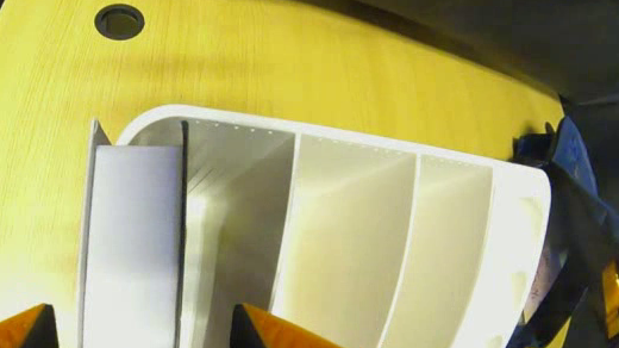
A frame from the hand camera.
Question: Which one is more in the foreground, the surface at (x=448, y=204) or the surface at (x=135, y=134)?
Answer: The surface at (x=135, y=134) is closer to the camera.

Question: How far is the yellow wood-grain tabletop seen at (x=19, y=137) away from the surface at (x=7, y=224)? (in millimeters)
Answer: It's about 91 mm.

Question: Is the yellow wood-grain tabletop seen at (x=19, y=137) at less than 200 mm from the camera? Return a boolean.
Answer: False

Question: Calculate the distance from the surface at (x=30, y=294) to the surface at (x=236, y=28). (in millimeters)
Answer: Estimated: 383 mm.

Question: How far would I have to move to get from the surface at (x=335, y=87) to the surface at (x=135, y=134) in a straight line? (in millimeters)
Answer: The distance is about 340 mm.

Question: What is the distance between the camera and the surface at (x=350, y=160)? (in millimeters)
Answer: Around 238 mm.

